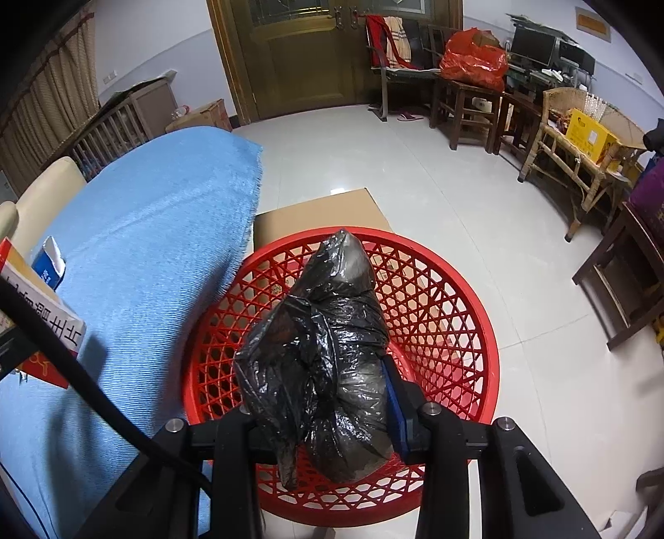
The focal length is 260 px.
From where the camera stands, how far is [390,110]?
5.867 ft

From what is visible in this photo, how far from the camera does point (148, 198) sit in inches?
9.31

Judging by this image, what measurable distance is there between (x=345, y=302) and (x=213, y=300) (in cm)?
13.4

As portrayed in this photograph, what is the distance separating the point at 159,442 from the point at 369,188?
4.070 feet

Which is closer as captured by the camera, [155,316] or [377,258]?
[155,316]

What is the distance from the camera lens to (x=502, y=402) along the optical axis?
22.65 inches

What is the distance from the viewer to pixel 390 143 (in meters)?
1.41

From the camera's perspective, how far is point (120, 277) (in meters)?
0.17

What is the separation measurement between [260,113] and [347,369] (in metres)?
2.63

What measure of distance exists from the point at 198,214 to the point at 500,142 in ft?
6.14

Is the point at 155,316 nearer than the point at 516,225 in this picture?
Yes

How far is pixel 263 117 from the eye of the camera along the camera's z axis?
6.496 feet

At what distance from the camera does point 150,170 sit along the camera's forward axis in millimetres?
297

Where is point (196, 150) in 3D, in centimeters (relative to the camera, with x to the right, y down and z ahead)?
(-20.6, -20.9, 29.5)

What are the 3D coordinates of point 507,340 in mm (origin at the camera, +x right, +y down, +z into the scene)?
(555, 158, 675)

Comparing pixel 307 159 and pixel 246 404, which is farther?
pixel 307 159

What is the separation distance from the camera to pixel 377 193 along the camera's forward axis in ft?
3.69

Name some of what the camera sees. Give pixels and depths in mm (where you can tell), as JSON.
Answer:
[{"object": "crumpled black plastic bag", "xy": [328, 344], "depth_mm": 84}, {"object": "red mesh basket", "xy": [447, 298]}]
